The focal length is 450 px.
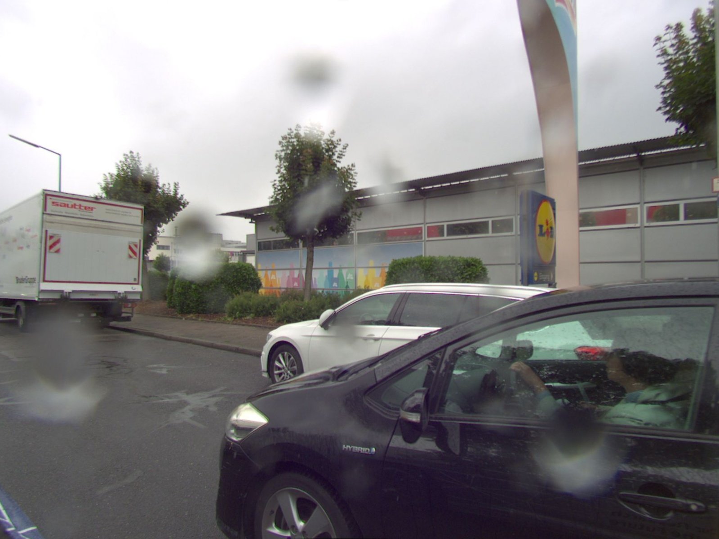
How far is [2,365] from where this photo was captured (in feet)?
24.7

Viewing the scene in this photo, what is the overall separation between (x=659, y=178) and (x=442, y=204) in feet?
23.1

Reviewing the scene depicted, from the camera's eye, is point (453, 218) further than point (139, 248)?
Yes

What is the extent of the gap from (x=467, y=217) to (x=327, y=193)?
5.83 m

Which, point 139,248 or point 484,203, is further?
point 484,203

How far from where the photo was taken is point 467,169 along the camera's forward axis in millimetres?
15481

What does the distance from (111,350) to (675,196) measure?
49.8 feet

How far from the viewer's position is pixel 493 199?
16.5 m

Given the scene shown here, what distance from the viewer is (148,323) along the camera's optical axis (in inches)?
603

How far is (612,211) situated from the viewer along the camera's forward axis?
14057 mm

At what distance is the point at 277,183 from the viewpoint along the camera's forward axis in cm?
1471

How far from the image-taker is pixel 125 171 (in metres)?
21.8

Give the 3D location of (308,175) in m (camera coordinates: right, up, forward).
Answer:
(-1.70, 3.06, 15.00)

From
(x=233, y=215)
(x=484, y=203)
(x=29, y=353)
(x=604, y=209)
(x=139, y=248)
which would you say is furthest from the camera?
(x=233, y=215)

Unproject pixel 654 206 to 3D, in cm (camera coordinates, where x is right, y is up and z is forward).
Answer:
(863, 179, 1338)

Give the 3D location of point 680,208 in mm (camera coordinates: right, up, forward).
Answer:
(8996, 1673, 12854)

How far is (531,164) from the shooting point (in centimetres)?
1512

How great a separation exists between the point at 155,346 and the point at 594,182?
13526mm

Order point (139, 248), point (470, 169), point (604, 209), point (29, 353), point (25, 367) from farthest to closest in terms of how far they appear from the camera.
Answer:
point (470, 169)
point (604, 209)
point (139, 248)
point (29, 353)
point (25, 367)

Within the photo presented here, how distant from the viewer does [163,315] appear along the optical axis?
17.1 m

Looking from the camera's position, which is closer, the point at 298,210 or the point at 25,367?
the point at 25,367

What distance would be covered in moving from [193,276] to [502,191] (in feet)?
38.8

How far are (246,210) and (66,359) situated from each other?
16.4m
